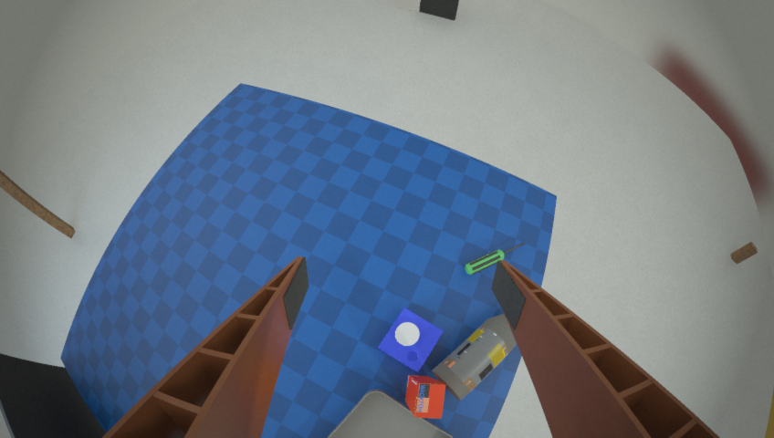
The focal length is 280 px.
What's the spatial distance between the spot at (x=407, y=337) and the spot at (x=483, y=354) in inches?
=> around 3.8 in
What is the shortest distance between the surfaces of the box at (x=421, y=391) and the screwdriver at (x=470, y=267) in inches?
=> around 6.0 in
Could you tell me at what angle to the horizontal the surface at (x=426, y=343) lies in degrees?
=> around 0°
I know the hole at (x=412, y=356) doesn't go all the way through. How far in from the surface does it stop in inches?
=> around 0.2 in
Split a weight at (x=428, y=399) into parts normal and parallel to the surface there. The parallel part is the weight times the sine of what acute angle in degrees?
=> around 0°
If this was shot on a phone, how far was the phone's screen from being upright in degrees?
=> around 63°
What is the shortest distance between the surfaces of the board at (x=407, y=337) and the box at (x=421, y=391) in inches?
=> around 0.2 in
